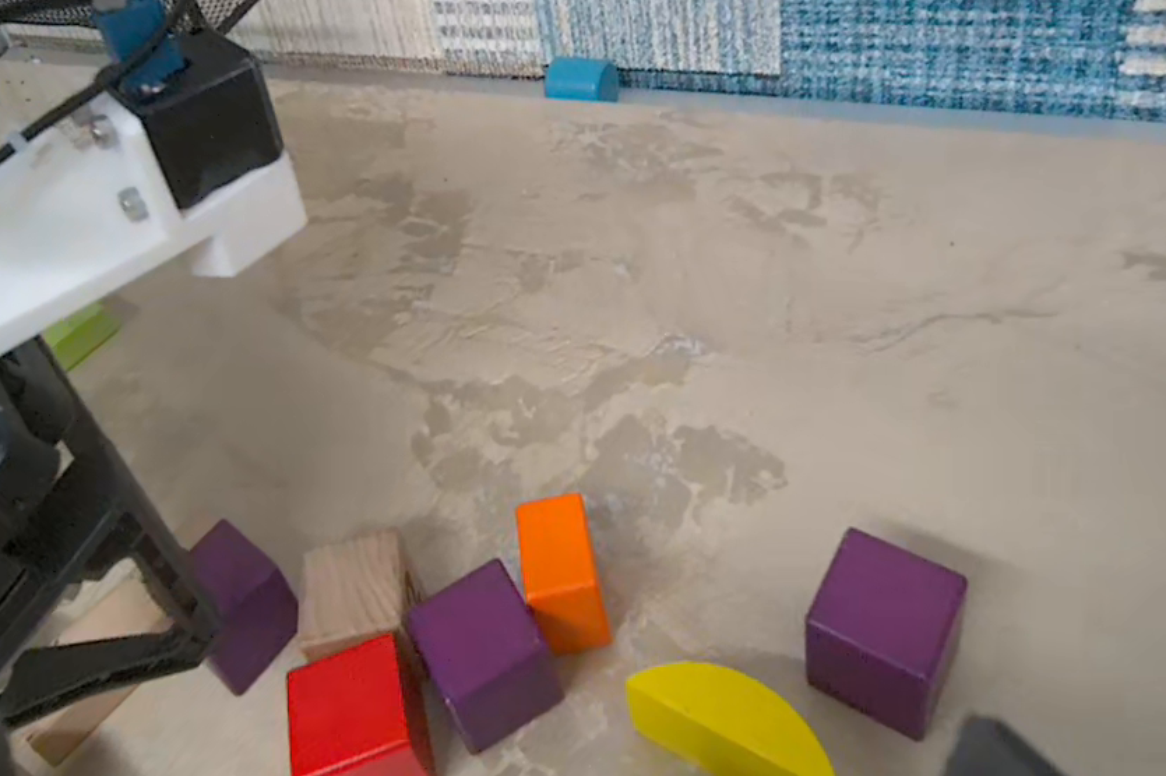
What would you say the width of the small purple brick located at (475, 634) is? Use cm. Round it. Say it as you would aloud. Three centimetres.
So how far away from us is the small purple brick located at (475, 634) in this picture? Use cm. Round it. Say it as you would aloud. Twenty-five centimetres.
